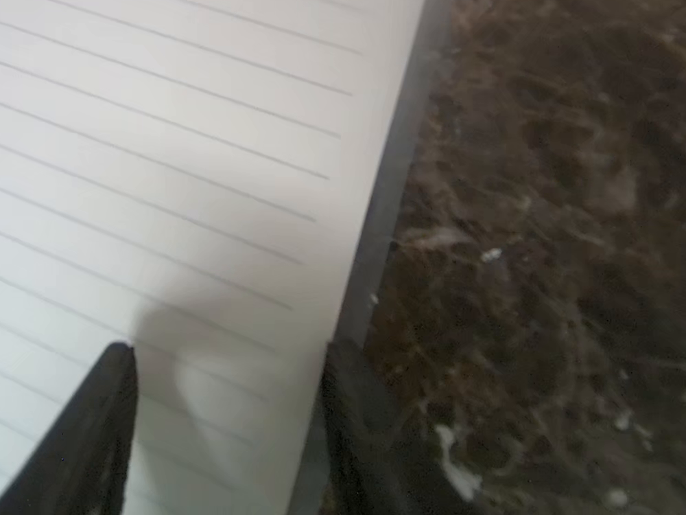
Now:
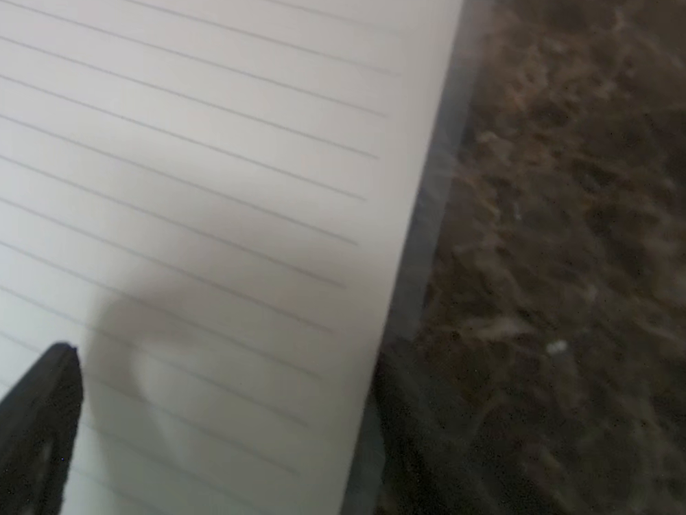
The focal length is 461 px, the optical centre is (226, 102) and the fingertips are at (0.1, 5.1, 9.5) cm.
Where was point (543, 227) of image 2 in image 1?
[482, 142]
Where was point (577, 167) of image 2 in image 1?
[516, 84]
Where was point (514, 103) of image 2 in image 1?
[458, 23]
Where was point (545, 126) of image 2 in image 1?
[487, 45]
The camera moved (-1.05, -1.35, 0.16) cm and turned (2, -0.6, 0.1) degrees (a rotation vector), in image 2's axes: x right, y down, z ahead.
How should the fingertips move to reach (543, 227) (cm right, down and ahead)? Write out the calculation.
Match in image 1: (482, 142)
Lens distortion: small
Without the rotation = (482, 142) rotated by (-2, 0.6, -0.1) degrees = (489, 158)
Shift in y = 158 - 227 = -69 px
Pixels from centre = 158 - 102 = 56 px
Depth = (focal length * move down - pixels from centre * move ahead) / shift = (461 * (-1.35) - 56 * 0.16) / (-69) = (-622.35 - 8.96) / (-69) = -631.31 / (-69) = 9.1 cm
Right of the camera: about 6.3 cm
Down from the camera: about 2.3 cm
Offset = (right, down, depth) - fingertips = (6.3, 2.3, 9.1) - (0.1, 5.1, 9.5) = (6.2, -2.8, -0.4) cm
Between the fingers? no
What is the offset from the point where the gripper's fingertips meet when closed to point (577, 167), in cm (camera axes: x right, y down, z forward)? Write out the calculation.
Match in image 1: (516, 84)
Lens distortion: small
Without the rotation = (516, 84) rotated by (-2, 0.6, -0.1) degrees = (523, 100)
Shift in y = 100 - 167 = -67 px
Pixels from centre = 100 - 102 = -2 px
Depth = (focal length * move down - pixels from centre * move ahead) / shift = (461 * (-1.35) - (-2) * 0.16) / (-67) = (-622.35 - (-0.32)) / (-67) = -622.03 / (-67) = 9.3 cm
Right of the camera = (x - centre x) * depth / focal length = (577 - 226) * 9.3 / 461 = 7.1 cm
Down from the camera = (y - centre y) * depth / focal length = (167 - 102) * 9.3 / 461 = 1.3 cm
Offset = (right, down, depth) - fingertips = (7.1, 1.3, 9.3) - (0.1, 5.1, 9.5) = (7.0, -3.8, -0.2) cm
Between the fingers? no
